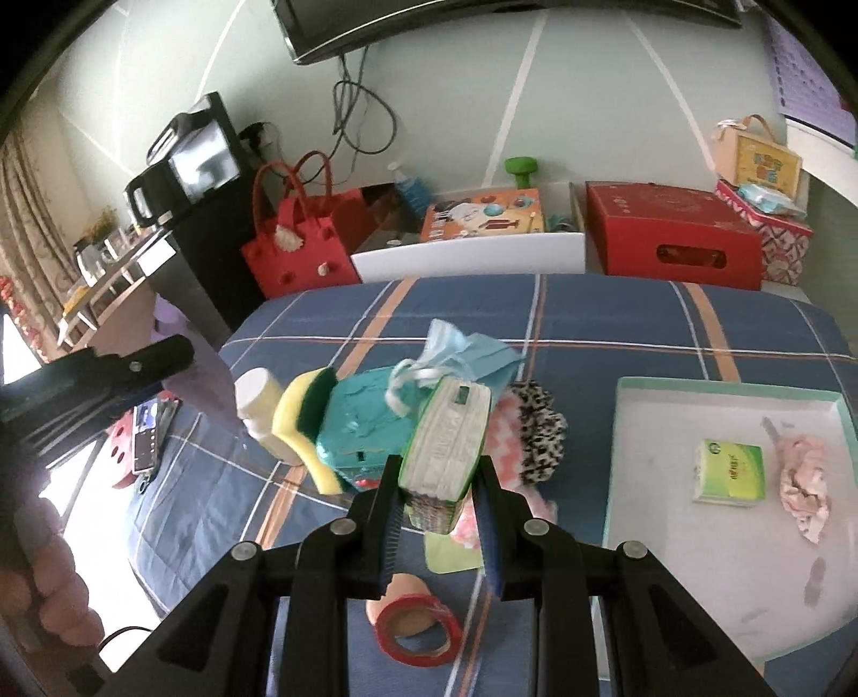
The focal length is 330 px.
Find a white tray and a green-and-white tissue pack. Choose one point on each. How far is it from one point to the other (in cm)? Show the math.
White tray: pixel (633, 424), depth ≈ 24.1 cm
Green-and-white tissue pack: pixel (448, 437), depth ≈ 10.5 cm
Difference in the image plane ≈ 16.5 cm
Depth difference = 24.1 − 10.5 = 13.6 cm
Distance = √(difference in the image plane² + depth difference²) = √(16.5² + 13.6²) = 21.4 cm
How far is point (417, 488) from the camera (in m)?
0.096
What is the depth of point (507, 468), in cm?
20.3
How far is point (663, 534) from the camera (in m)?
0.175
